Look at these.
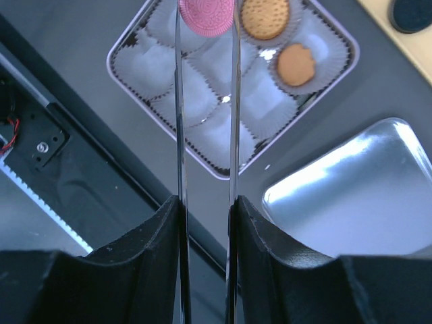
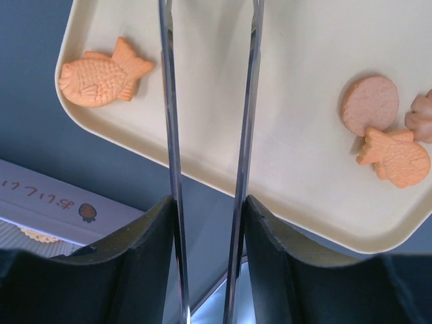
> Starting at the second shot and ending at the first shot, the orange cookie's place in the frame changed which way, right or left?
left
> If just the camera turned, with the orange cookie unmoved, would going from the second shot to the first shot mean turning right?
yes
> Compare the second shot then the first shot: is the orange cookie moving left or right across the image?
left
